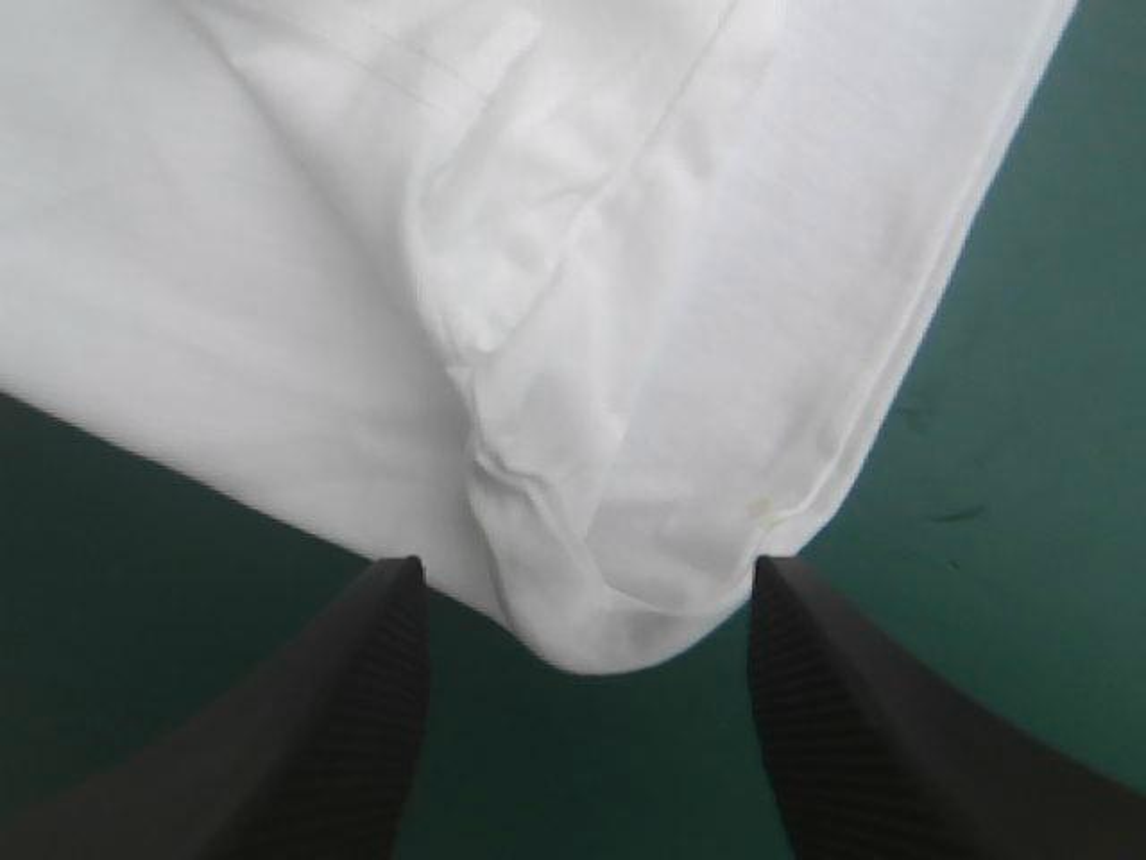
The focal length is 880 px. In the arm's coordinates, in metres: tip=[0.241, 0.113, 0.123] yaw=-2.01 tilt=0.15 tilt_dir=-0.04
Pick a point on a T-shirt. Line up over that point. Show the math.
T-shirt: at (627, 611)
Spot straight below the gripper: (591, 509)
Error right in the picture ≈ 0.008 m
Error up in the picture ≈ -0.017 m
Picture right, in the arm's axes = (cos(yaw), sin(yaw)) = (cos(-2.01), sin(-2.01)) = (-0.425, -0.905)
Picture up, in the arm's axes = (-sin(yaw), cos(yaw)) = (0.905, -0.425)
Move = error right · picture right + error up · picture up = 0.008 · (-0.425, -0.905) + (-0.017) · (0.905, -0.425) = (-0.019, 0.000) m
New position = tip + move = (0.241, 0.113) + (-0.019, 0.000) = (0.222, 0.113) m
Length of the move = √((-0.019)² + 0.000²) = 0.019 m
Lined up already (within 0.02 m)? 0.019 < 0.02, so yes
